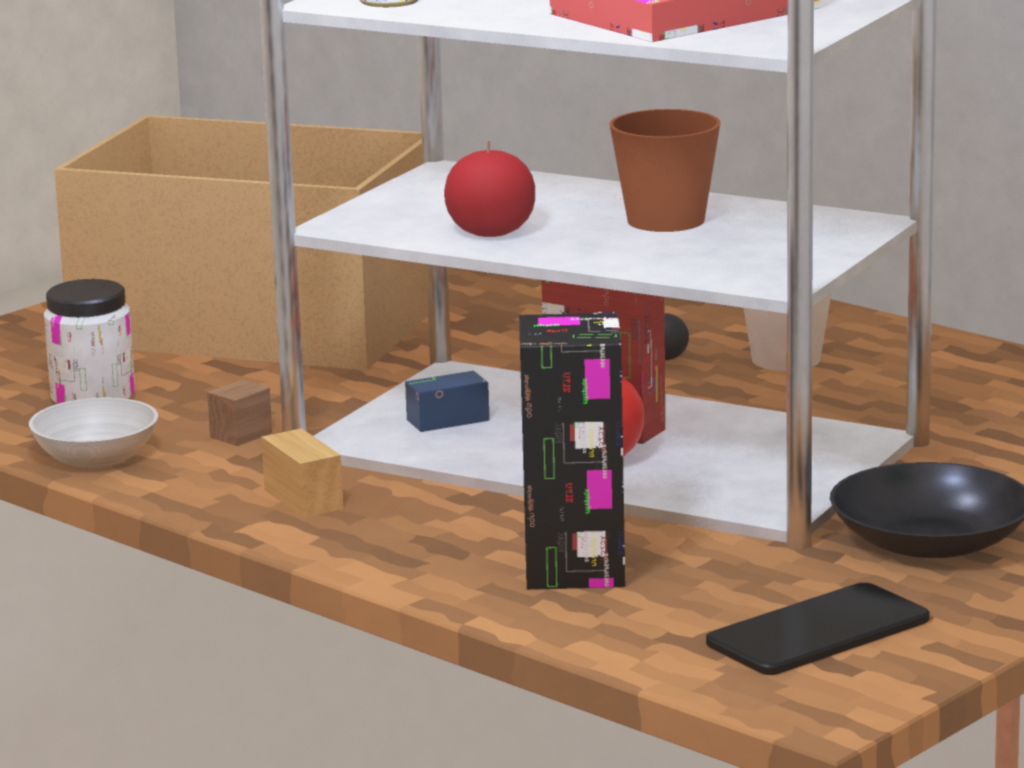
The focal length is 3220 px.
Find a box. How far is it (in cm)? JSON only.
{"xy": [447, 401], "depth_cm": 274.0}
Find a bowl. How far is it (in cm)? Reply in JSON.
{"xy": [94, 431], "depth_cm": 275.8}
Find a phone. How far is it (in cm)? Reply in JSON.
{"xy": [817, 628], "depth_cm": 233.4}
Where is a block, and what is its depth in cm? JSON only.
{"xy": [302, 473], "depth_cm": 257.5}
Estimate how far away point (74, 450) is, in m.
2.672
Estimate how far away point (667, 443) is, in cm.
269.9
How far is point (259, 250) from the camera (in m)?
2.920
